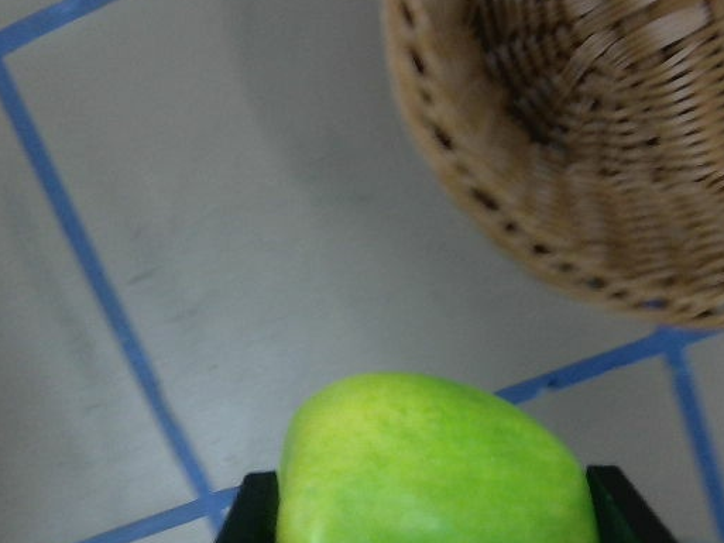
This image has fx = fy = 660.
From the viewpoint of this photo, the spot at pixel <414, 470> is 139 mm away.
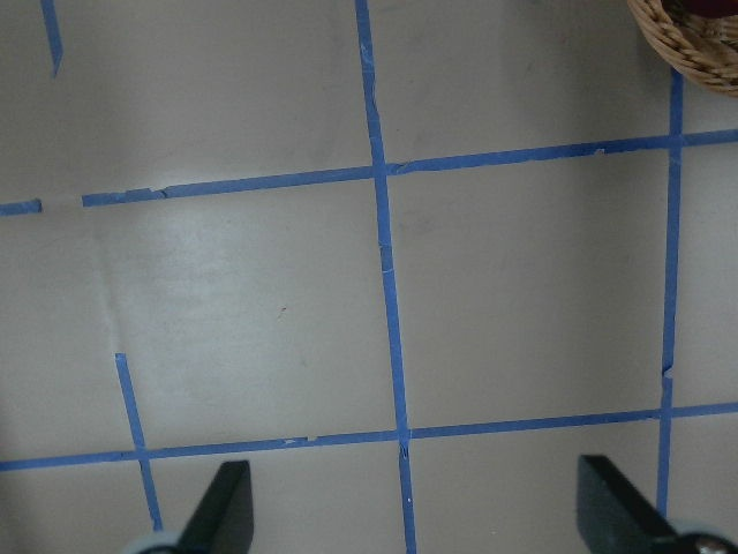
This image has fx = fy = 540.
From the viewpoint of this photo, the spot at pixel <407, 322> is 464 mm away.
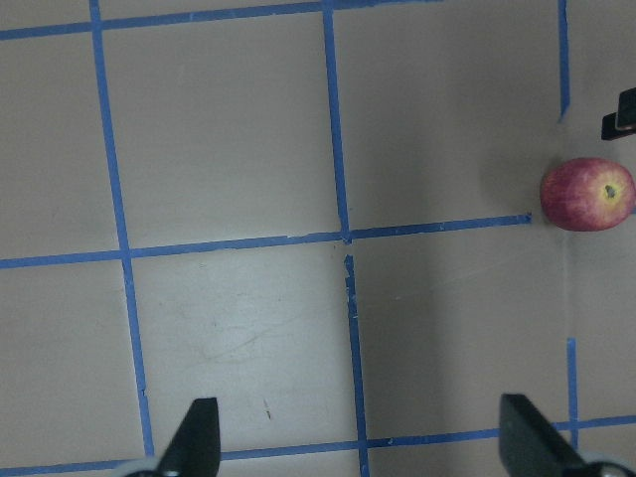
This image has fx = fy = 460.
From the viewpoint of this photo, the spot at pixel <268, 219> is 493 mm away.
